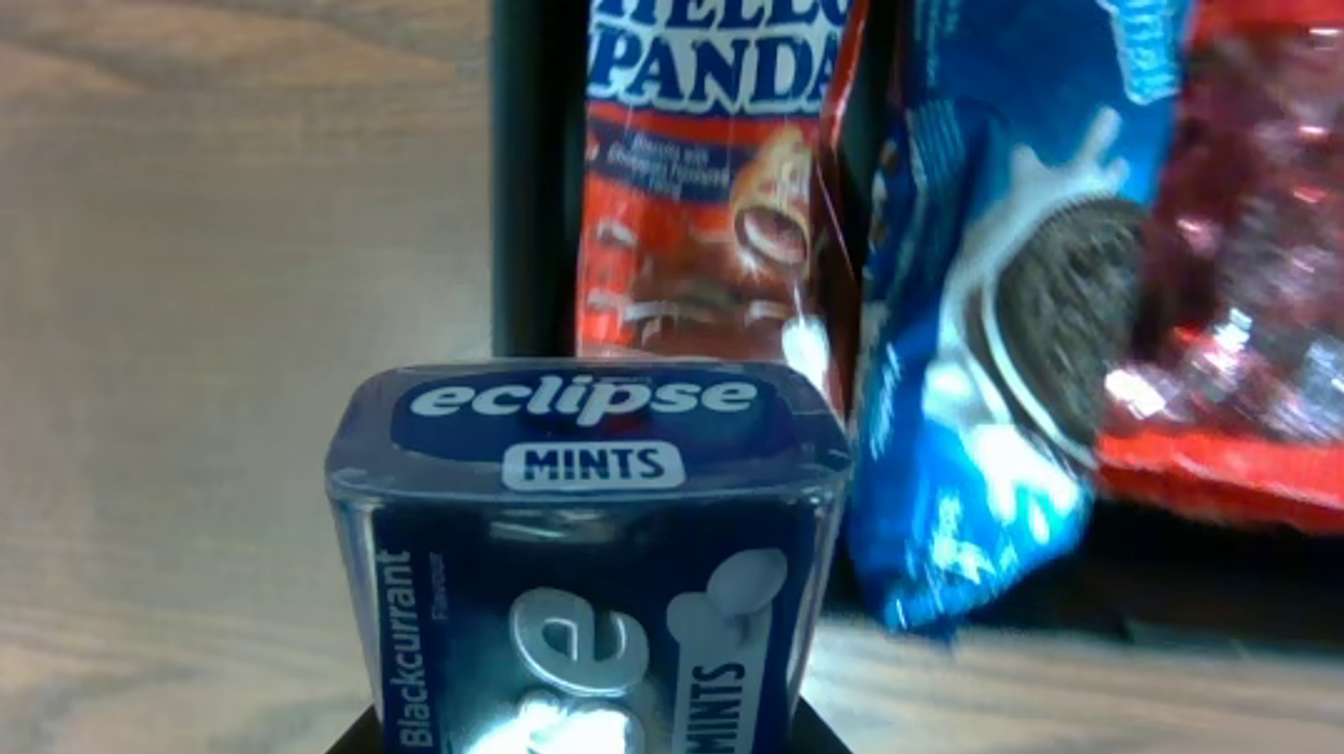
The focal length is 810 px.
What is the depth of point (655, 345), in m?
0.160
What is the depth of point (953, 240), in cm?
13.5
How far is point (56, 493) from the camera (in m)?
0.255
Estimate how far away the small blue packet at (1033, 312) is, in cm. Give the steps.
Real span ≈ 4.3 cm
Edge pixels: (866, 286), (1130, 328)
Span in pixels = √((1130 - 866)² + (328 - 286)²) = 267 px
Depth = focal length × real span / span in pixels = 810 × 4.3 / 267 = 13.0 cm
